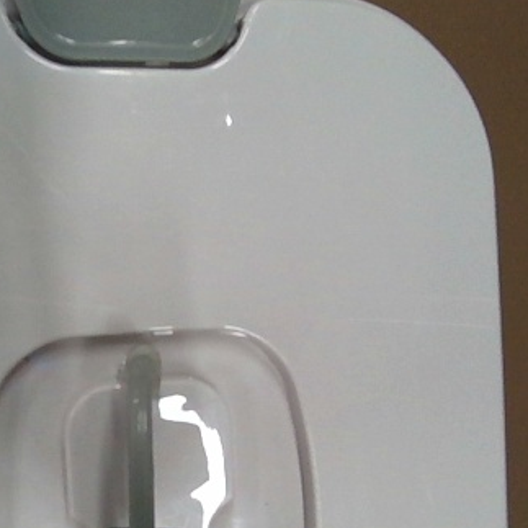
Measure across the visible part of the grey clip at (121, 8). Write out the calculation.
Physical size ≈ 6.2 cm
Edges: (8, 4), (235, 13)
Apparent size = √((235 - 8)² + (13 - 4)²) = 227 px
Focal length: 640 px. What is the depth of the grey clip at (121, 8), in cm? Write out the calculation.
Distance from the camera = focal length · physical size / apparent size = 640 · 6.2 / 227 = 17.5 cm
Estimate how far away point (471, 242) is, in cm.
19.9
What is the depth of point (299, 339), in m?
0.186
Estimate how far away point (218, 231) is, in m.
0.182
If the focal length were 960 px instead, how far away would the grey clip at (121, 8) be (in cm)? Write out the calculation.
Distance from the camera = focal length · physical size / apparent size = 960 · 6.2 / 227 = 26.2 cm
